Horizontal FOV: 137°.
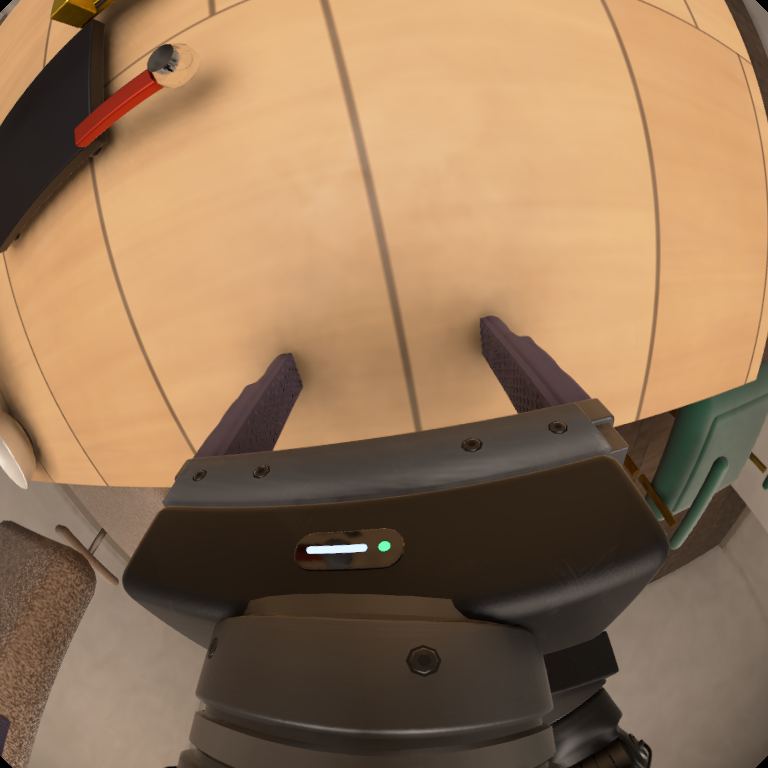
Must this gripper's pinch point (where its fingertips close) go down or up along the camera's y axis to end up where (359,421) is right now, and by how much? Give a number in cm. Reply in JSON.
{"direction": "down", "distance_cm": 4.2}

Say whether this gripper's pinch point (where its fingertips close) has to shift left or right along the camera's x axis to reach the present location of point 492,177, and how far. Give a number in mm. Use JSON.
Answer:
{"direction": "right", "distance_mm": 54}

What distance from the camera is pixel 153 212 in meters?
0.14

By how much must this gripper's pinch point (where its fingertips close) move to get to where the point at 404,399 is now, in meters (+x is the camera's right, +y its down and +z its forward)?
(0.011, 0.028, 0.014)

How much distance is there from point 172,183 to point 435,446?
0.20 metres

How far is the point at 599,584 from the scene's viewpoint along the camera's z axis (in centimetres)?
3.4

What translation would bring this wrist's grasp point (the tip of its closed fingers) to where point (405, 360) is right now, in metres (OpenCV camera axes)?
(0.011, 0.004, 0.002)

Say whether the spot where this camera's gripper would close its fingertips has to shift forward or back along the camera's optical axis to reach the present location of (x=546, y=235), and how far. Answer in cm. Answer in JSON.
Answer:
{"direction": "back", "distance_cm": 3.6}

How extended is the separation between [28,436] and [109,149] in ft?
1.32

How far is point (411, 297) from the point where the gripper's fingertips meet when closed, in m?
0.04

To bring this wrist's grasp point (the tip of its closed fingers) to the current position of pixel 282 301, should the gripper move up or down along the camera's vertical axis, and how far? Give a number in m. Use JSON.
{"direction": "up", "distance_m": 0.028}

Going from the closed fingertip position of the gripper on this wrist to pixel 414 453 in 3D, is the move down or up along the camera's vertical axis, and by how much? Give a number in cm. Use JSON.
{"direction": "down", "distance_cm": 3.3}

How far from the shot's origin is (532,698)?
2.4 centimetres

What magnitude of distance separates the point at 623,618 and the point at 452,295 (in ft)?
13.29

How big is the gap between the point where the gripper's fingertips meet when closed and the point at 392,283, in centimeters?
4.0

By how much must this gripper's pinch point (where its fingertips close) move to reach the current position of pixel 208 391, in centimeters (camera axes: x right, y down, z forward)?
(-12.3, 2.3, 1.5)

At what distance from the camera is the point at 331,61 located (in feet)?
0.35

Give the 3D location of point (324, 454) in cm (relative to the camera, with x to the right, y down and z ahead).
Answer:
(-1.4, 1.7, 7.6)

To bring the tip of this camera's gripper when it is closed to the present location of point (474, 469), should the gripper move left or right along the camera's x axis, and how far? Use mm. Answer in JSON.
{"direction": "right", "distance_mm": 16}

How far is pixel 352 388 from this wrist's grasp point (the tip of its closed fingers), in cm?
3.2
